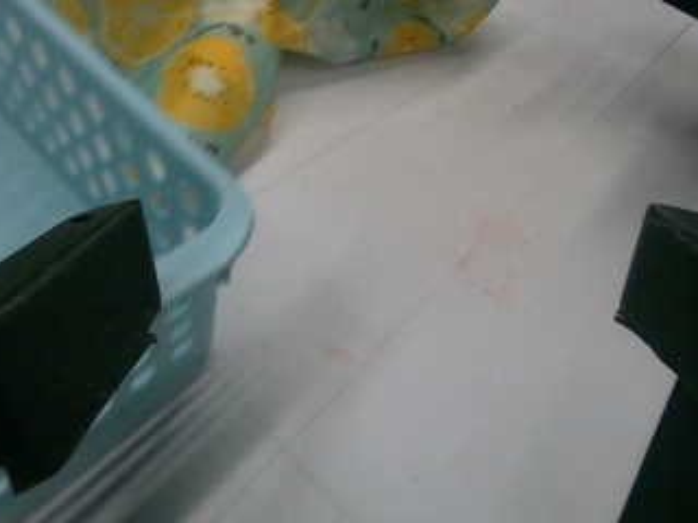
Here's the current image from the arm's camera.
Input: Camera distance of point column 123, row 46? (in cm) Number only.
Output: 23.7
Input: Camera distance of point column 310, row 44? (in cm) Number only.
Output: 26.1
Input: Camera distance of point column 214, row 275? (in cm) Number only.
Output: 10.8
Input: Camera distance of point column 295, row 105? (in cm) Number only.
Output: 26.7
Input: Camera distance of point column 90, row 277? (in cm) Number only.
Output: 6.9
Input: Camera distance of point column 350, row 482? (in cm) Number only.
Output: 16.5
